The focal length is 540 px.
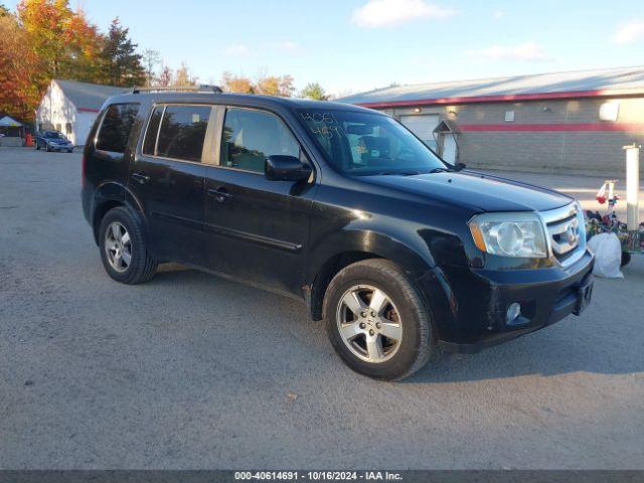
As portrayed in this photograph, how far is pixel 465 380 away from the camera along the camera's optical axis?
12.2ft

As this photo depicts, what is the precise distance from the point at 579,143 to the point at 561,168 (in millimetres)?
1391

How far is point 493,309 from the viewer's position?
325 centimetres

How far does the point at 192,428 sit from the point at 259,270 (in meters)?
1.55

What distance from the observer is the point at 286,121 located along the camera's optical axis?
13.9 feet

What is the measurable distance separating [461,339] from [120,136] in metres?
4.10

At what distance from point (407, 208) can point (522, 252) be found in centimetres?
77

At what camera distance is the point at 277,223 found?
13.6ft

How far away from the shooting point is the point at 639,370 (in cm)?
393

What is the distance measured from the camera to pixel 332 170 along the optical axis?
12.9 feet

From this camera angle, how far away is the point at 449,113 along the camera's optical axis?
1219 inches

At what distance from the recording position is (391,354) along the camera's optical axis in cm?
357

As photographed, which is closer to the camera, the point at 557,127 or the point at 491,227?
the point at 491,227

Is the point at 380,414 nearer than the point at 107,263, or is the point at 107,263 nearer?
the point at 380,414

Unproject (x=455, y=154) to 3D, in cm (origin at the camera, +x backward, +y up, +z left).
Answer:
(-3055, 490, -750)

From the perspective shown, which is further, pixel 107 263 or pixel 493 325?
pixel 107 263

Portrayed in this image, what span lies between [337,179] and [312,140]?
432 mm

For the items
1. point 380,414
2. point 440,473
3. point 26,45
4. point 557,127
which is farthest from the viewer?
point 26,45

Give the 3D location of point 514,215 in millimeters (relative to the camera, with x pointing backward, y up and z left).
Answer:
(-3416, 161, -1212)

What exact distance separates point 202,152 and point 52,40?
63.8 m

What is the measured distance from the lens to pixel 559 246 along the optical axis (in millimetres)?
3699

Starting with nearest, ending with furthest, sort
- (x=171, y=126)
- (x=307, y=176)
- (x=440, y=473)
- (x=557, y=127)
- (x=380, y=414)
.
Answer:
(x=440, y=473) → (x=380, y=414) → (x=307, y=176) → (x=171, y=126) → (x=557, y=127)

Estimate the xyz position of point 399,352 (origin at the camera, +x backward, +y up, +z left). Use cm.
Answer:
(-351, -72, -50)
